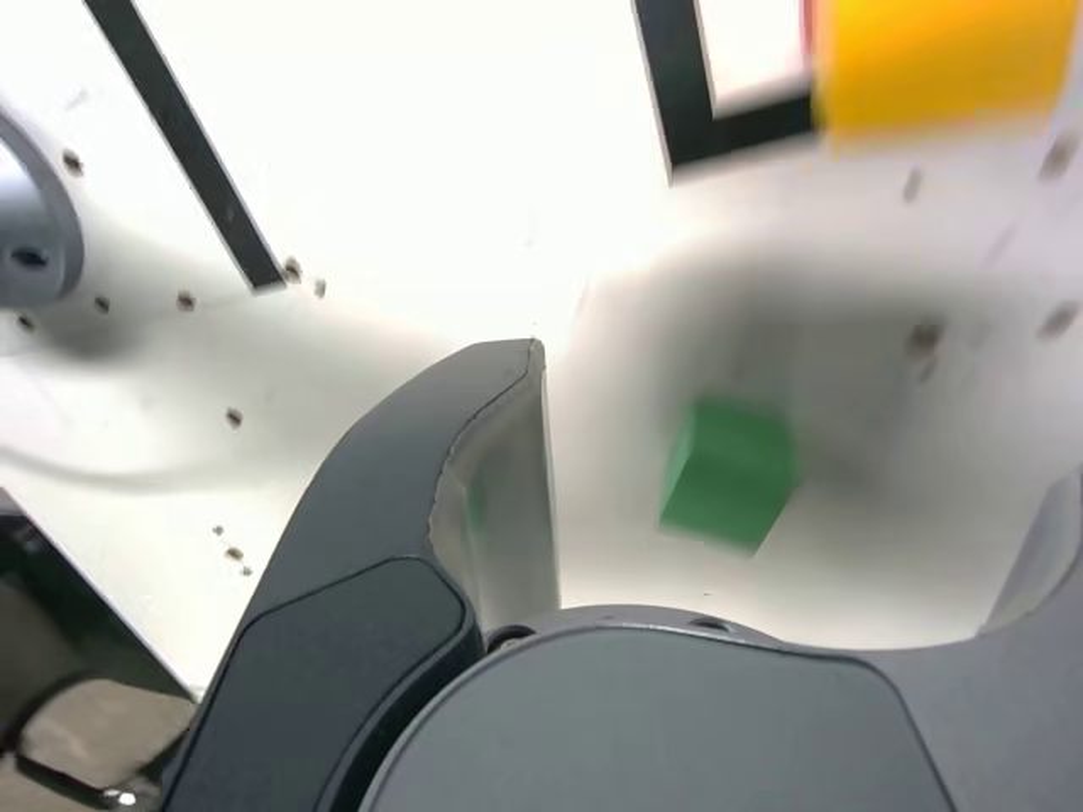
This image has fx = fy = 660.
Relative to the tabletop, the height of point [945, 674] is 193 mm.
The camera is 234 mm above the tabletop.
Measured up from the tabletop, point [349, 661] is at 199 mm.
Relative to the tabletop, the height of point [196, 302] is 0 mm.
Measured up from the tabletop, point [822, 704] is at 198 mm.
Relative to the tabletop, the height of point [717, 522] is 41 mm.
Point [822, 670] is 195 mm above the tabletop.
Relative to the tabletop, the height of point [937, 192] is 0 mm.
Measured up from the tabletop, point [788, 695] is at 198 mm.
